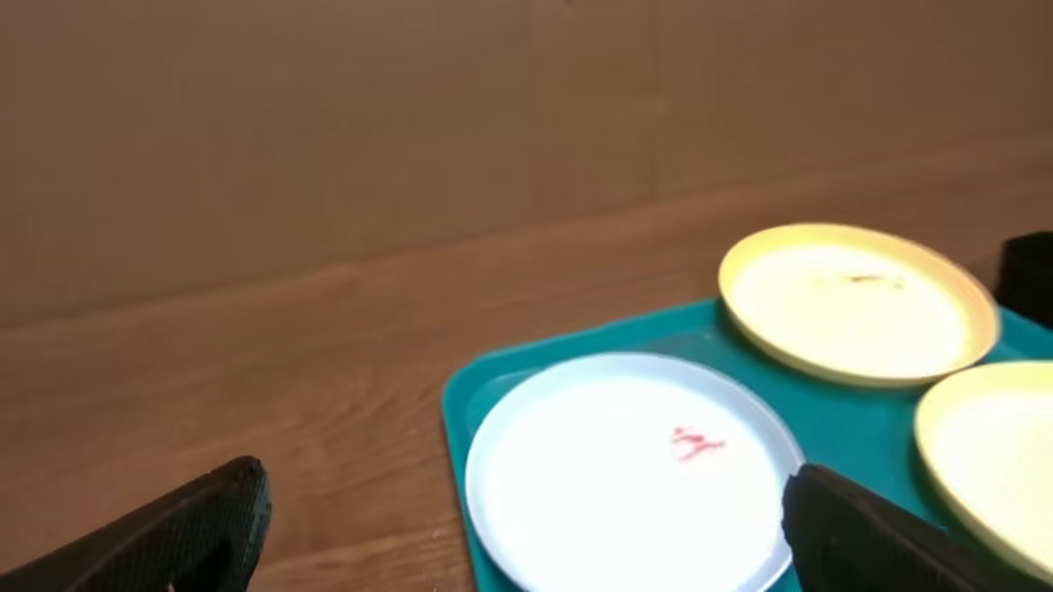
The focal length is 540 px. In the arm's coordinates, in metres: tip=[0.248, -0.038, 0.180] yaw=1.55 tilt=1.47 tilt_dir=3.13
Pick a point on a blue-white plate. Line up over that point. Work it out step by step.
Blue-white plate: at (634, 469)
Where the gripper would land: below the picture
Offset right in the picture ≈ 0.047 m
Offset up in the picture ≈ 0.155 m
Picture right, in the arm's axes = (cos(yaw), sin(yaw)) = (cos(1.55), sin(1.55)) = (0.021, 1.000)
Picture up, in the arm's axes = (-sin(yaw), cos(yaw)) = (-1.000, 0.021)
Move = offset right × picture right + offset up × picture up = 0.047 × (0.021, 1.000) + 0.155 × (-1.000, 0.021) = (-0.154, 0.050) m
Goal = tip + move = (0.248, -0.038) + (-0.154, 0.050) = (0.094, 0.012) m
Length of the move = √((-0.154)² + 0.050²) = 0.162 m
Lined up before the move (within 0.02 m)? 0.162 ≥ 0.02, so no
